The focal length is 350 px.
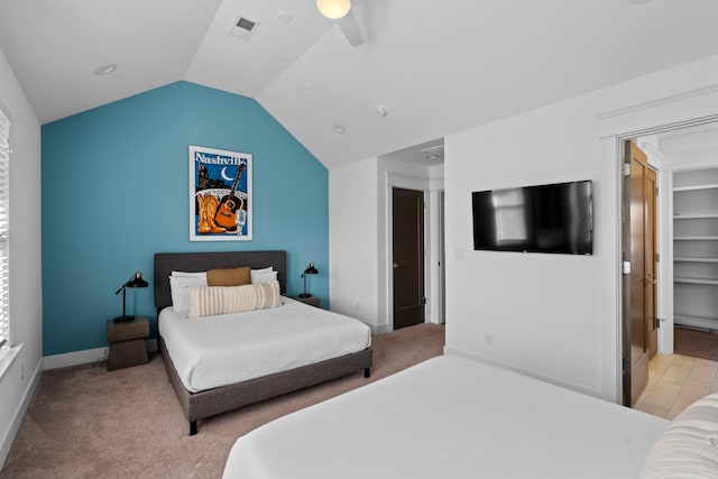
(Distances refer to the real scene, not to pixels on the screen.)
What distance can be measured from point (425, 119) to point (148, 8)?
2.50 m

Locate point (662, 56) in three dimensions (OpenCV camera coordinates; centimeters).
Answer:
(196, -118, 228)

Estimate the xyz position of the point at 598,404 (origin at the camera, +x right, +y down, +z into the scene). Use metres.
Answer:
(1.09, 0.75, 1.60)

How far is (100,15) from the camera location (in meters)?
2.21

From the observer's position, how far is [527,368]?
3150 millimetres

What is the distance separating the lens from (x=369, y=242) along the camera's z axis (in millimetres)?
4832

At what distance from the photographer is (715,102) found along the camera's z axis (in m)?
2.17

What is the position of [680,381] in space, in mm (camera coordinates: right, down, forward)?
(2915, 1292, 3211)

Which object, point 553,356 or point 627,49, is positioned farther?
point 553,356

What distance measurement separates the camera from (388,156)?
4723 mm

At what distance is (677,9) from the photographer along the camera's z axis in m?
2.02

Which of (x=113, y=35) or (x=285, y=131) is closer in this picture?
(x=113, y=35)

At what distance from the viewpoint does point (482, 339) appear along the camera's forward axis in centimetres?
350

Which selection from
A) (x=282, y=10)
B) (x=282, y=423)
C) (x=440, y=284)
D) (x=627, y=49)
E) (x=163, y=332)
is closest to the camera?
(x=282, y=423)

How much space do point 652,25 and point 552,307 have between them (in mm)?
2048

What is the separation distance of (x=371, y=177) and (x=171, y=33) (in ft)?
8.84

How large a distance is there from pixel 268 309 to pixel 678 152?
493 cm

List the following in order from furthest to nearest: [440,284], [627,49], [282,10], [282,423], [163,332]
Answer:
[440,284]
[163,332]
[282,10]
[627,49]
[282,423]

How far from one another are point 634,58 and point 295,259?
4235mm

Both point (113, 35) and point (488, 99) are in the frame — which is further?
point (488, 99)

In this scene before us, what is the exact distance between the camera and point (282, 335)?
2.89 metres

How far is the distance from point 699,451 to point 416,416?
89cm

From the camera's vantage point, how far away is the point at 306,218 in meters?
5.31
